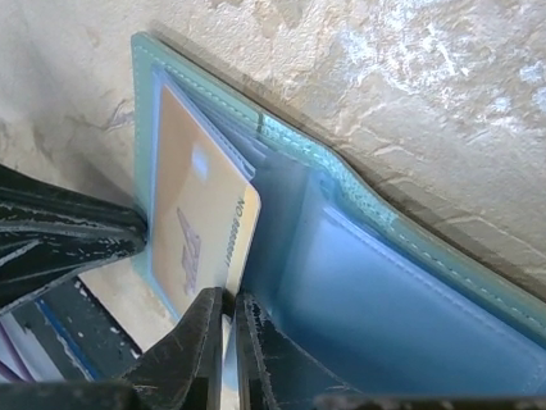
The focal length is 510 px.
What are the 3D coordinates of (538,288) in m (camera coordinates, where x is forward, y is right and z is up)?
(0.097, 0.050, -0.016)

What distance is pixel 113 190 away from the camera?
21.2 centimetres

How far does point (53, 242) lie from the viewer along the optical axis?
0.175 metres

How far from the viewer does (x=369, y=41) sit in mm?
107

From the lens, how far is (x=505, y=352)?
9.6 cm

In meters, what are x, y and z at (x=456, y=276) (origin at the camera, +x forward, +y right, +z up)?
(0.101, 0.036, -0.014)

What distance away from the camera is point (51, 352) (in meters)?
0.345

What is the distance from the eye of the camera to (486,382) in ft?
0.329

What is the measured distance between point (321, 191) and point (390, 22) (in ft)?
0.124

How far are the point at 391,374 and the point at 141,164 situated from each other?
11.0 cm

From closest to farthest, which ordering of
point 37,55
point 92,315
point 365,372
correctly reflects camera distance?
point 365,372 < point 37,55 < point 92,315

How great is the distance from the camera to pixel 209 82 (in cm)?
13.9

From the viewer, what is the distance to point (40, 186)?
6.76 inches

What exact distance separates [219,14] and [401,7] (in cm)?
5.4

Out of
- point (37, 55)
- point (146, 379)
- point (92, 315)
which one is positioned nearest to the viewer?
point (146, 379)

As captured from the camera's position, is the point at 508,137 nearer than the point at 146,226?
Yes

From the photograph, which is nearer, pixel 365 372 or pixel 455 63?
pixel 455 63

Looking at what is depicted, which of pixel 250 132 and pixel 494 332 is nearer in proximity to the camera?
pixel 494 332

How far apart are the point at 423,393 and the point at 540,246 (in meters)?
0.041

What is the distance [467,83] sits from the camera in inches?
3.78

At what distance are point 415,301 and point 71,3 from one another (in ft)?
0.544

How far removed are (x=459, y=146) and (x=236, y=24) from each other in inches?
2.58

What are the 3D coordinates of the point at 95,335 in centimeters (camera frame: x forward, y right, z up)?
(28.0, -10.3, -7.5)
